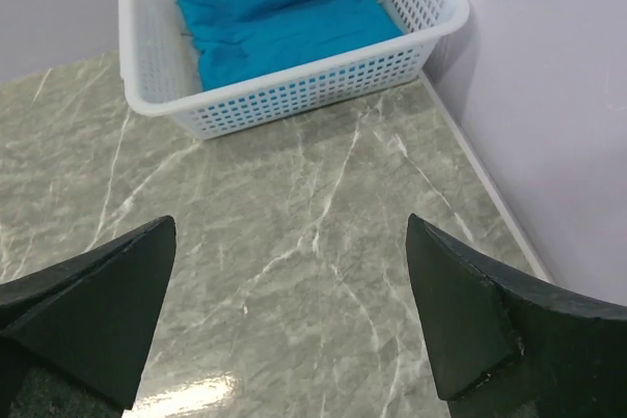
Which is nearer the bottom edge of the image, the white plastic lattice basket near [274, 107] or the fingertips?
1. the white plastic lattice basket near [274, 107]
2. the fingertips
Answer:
2. the fingertips
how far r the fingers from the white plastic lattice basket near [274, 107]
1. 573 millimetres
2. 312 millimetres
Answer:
2. 312 millimetres
